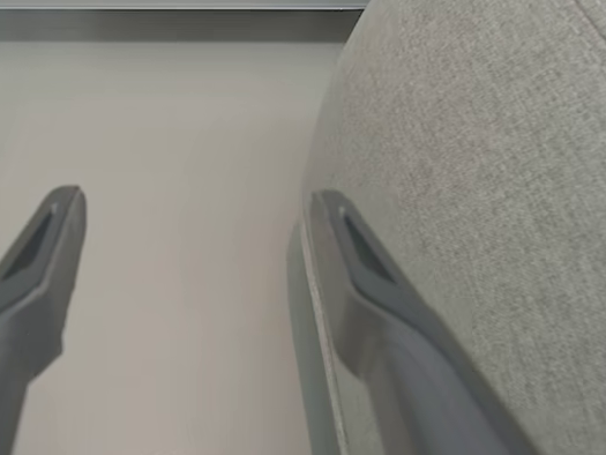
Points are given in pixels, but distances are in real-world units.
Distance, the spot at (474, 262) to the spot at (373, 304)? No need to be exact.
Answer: approximately 11 cm
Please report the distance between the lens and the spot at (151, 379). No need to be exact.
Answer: approximately 42 cm
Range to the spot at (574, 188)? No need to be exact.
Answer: approximately 17 cm
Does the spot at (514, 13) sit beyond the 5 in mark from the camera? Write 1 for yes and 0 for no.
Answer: 1
